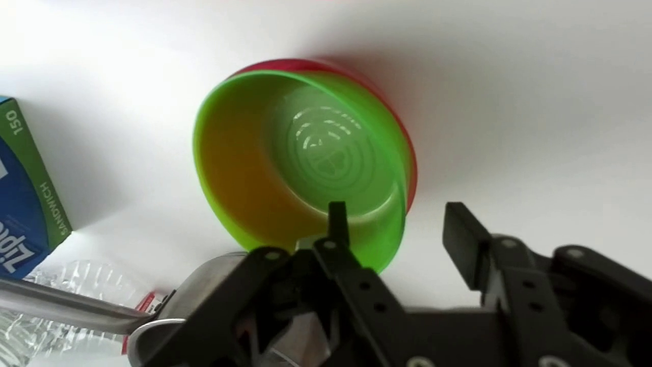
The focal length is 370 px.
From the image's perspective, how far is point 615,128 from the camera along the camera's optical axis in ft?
0.641

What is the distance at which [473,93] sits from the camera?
201 millimetres

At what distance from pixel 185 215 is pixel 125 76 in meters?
0.113

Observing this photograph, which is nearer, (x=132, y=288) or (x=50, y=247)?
(x=50, y=247)

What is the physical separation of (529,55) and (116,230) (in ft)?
1.104

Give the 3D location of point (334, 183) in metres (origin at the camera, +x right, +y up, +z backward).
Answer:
(0.004, 0.002, -0.234)

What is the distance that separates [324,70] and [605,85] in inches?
5.49

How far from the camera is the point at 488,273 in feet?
0.420

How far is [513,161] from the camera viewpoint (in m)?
0.217

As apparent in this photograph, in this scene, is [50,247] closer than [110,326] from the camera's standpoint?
No

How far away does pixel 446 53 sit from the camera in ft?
0.632

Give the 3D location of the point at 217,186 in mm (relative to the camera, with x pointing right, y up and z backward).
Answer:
(-65, 0, -219)

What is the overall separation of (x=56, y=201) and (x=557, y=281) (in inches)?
14.38

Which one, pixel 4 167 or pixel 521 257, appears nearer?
pixel 521 257

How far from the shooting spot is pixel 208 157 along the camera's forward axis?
208 millimetres

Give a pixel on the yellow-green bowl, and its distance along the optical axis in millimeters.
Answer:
[306,163], 236 millimeters

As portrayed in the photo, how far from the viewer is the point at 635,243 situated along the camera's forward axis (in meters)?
0.228

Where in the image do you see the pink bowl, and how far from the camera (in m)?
(293, 64), 0.176 m

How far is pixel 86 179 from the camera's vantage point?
0.302m
